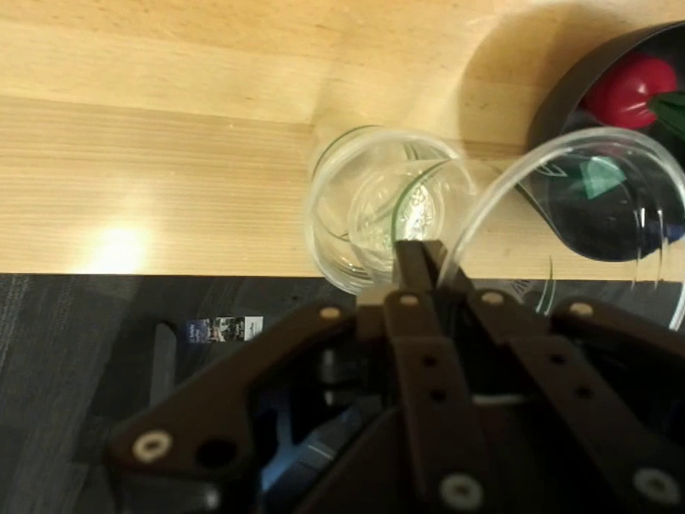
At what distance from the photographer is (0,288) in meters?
1.134

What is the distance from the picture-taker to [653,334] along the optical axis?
11.2cm

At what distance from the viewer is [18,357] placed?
1218 millimetres

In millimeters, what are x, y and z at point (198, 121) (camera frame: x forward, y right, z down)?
(341, -94, -88)

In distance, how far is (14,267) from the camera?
365mm

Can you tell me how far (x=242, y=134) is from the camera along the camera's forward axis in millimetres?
351

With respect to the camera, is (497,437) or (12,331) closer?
(497,437)

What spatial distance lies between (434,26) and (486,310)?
0.274 metres

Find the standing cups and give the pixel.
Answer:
[329, 207]

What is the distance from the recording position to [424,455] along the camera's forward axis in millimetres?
72

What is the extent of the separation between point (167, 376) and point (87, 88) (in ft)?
3.348

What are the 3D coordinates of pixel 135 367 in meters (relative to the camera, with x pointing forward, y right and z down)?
(1.294, -0.511, 0.273)

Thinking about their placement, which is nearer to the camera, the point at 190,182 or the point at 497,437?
the point at 497,437

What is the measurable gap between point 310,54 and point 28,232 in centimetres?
22.4

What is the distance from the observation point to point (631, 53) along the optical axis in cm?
34.8

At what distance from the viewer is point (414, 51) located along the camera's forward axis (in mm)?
348

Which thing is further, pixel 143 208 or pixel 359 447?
pixel 143 208

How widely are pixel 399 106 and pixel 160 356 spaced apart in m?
1.046
